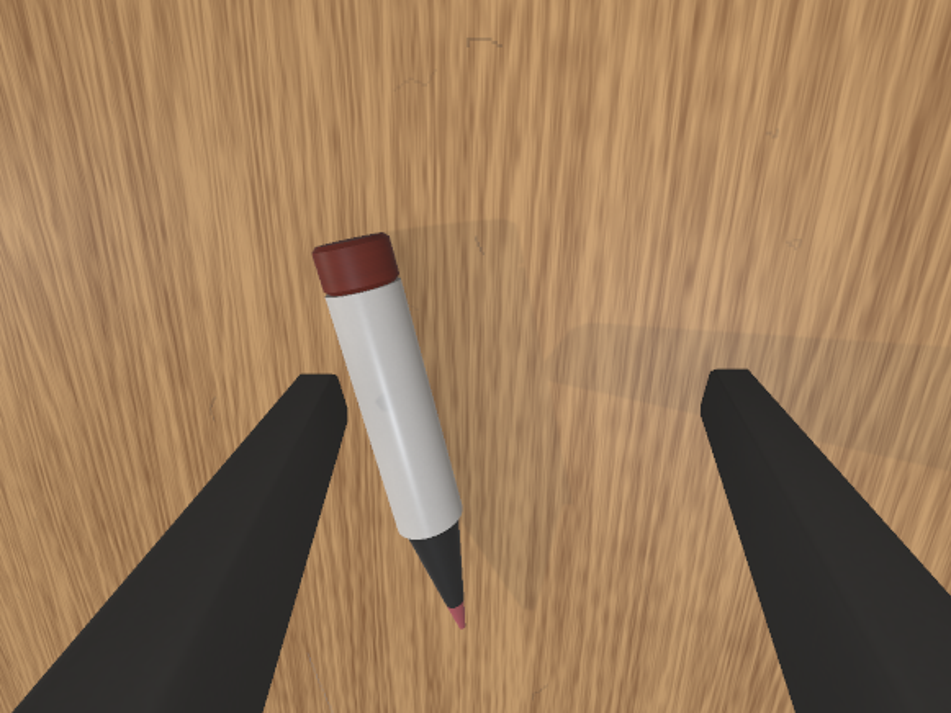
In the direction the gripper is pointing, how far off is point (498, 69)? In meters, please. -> I'd say 0.033m.
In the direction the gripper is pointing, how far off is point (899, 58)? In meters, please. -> I'd say 0.020m.
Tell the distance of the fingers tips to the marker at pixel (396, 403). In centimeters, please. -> I estimate 2.7cm.
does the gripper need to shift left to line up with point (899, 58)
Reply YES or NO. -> NO.
